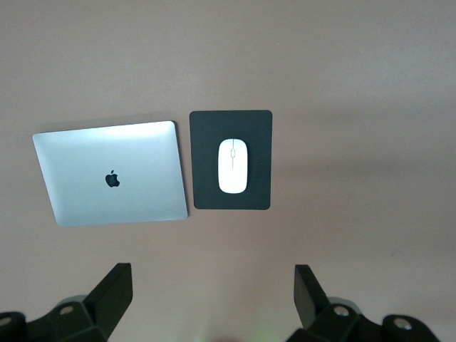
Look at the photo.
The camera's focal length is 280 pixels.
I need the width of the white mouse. Something like 5.6 centimeters.
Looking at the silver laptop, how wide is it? I'd put it at 20.9 centimeters.
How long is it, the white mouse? Estimated 11.0 centimeters.
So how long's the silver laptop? It measures roughly 30.1 centimeters.
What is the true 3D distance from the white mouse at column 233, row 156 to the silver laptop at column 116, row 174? I get 25.0 centimeters.
